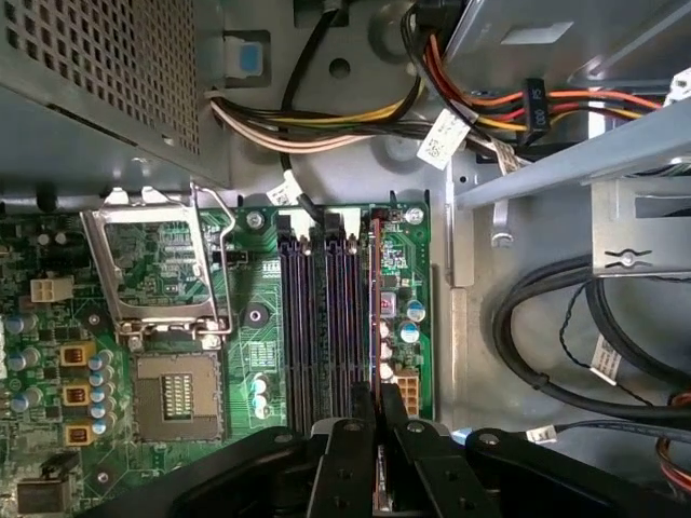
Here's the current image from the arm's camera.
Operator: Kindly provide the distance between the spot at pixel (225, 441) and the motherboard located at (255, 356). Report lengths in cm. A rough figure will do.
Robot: 4 centimetres
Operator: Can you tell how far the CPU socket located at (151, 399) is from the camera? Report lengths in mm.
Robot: 196 millimetres
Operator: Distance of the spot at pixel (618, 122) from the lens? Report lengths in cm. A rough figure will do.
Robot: 19 centimetres
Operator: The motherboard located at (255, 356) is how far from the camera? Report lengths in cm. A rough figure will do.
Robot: 20 centimetres
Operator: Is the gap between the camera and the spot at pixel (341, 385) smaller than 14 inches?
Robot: Yes
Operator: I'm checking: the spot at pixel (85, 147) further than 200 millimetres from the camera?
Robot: No
